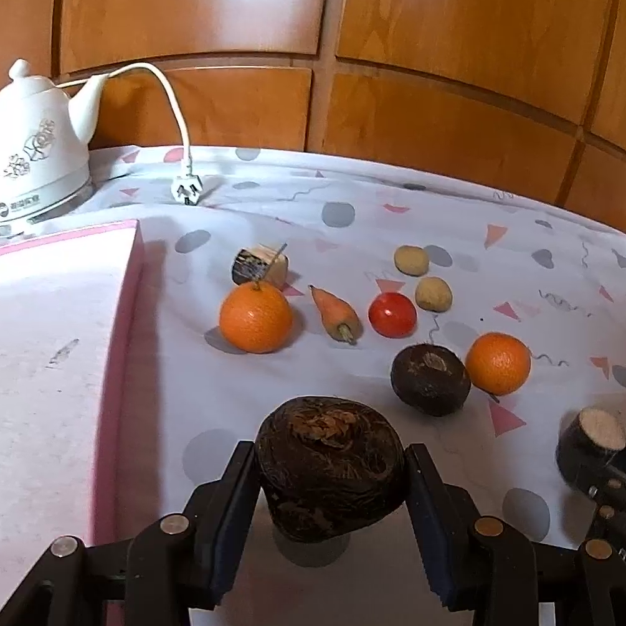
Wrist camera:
Prompt: Suppose this picture is shown in an ordinary, unmirrored preview. Does the tomato at <392, 314> appear on the right or left side of the cut stub at <261, 266>?
a. right
b. left
Response: a.

Prompt: If the photo were rotated a quarter turn clockwise, would the white kettle at <25, 165> end up nearer the bottom or top?
a. bottom
b. top
Response: b.

Prompt: Starting at the camera, which would the arm touch after the longer straight move, the dark brown lumpy root at <329, 466> or the cut stub at <261, 266>?
a. the cut stub
b. the dark brown lumpy root
Response: a.

Prompt: If someone wrongly assumed the white kettle at <25, 165> and the dark brown lumpy root at <329, 466> were equally far from the camera, would they underestimate or overestimate how big the white kettle at <25, 165> is compared with the dark brown lumpy root at <329, 466>?
a. underestimate
b. overestimate
Response: a.

Prompt: If the picture were gradually cropped from its left side, which of the cut stub at <261, 266> or the white kettle at <25, 165> would survive longer?
a. the cut stub
b. the white kettle
Response: a.

